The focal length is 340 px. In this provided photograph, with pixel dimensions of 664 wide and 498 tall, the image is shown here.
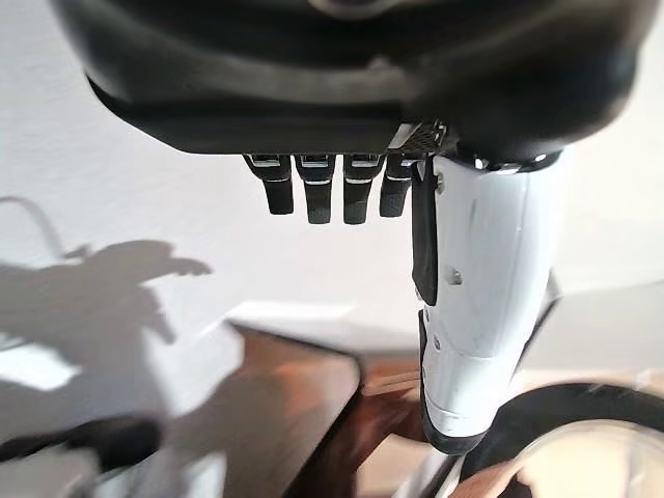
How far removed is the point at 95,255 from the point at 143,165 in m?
0.146

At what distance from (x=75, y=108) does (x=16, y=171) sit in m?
0.113

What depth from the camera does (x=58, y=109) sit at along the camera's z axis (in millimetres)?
444

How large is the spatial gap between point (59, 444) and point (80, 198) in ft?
1.005

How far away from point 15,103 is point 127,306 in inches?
11.55

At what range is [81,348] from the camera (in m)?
0.429

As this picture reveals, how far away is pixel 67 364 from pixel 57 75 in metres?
0.383

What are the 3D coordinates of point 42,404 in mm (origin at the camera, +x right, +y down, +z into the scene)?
(-360, 191, 397)

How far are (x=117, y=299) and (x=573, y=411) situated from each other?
0.649m

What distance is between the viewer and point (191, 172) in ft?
1.774

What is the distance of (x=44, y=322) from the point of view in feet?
1.338

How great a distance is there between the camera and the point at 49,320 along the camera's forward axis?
412 mm

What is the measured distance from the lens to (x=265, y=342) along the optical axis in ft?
1.970

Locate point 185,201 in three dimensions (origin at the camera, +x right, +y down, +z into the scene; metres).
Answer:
(-0.249, -0.068, 0.531)

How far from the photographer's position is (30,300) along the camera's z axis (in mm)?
403

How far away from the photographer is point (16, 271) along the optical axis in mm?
397

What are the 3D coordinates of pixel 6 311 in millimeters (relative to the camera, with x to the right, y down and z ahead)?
(-393, 78, 387)

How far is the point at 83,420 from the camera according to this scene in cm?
42.2
